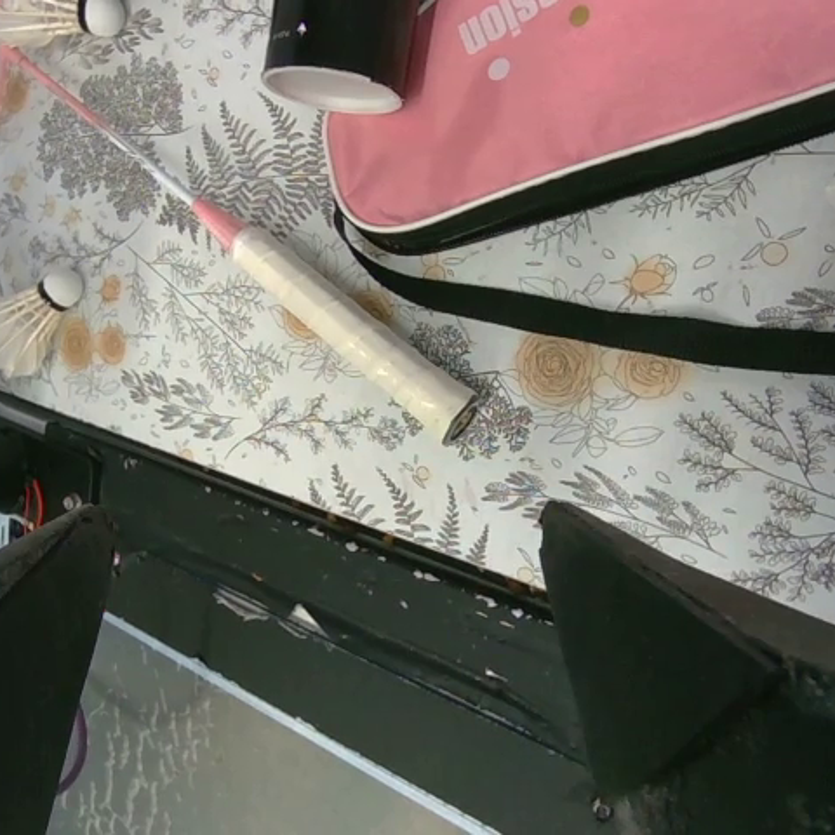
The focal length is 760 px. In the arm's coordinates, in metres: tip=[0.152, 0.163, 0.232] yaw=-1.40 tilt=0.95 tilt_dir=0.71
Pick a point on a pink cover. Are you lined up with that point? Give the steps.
Pink cover: pixel (554, 82)
Where the gripper would land if it went straight down: (629, 423)
Offset right in the picture ≈ -0.032 m
Offset up in the picture ≈ 0.149 m
Picture right, in the arm's axes = (cos(yaw), sin(yaw)) = (cos(-1.40), sin(-1.40)) = (0.170, -0.985)
Picture up, in the arm's axes = (-sin(yaw), cos(yaw)) = (0.985, 0.170)
Move = offset right × picture right + offset up × picture up = -0.032 × (0.170, -0.985) + 0.149 × (0.985, 0.170) = (0.141, 0.057) m
New position = tip + move = (0.152, 0.163) + (0.141, 0.057) = (0.293, 0.220) m
Distance to move = √(0.141² + 0.057²) = 0.152 m
Lined up (within 0.02 m)? 0.152 ≥ 0.02, so no
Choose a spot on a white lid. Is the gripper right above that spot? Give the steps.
White lid: pixel (340, 91)
Where the gripper would land if it went straight down: (629, 423)
Offset right in the picture ≈ -0.120 m
Offset up in the picture ≈ 0.152 m
Picture right, in the arm's axes = (cos(yaw), sin(yaw)) = (cos(-1.40), sin(-1.40)) = (0.170, -0.985)
Picture up, in the arm's axes = (-sin(yaw), cos(yaw)) = (0.985, 0.170)
Move = offset right × picture right + offset up × picture up = -0.120 × (0.170, -0.985) + 0.152 × (0.985, 0.170) = (0.129, 0.144) m
New position = tip + move = (0.152, 0.163) + (0.129, 0.144) = (0.281, 0.307) m
Distance to move = √(0.129² + 0.144²) = 0.193 m
Lined up (within 0.02 m)? 0.193 ≥ 0.02, so no
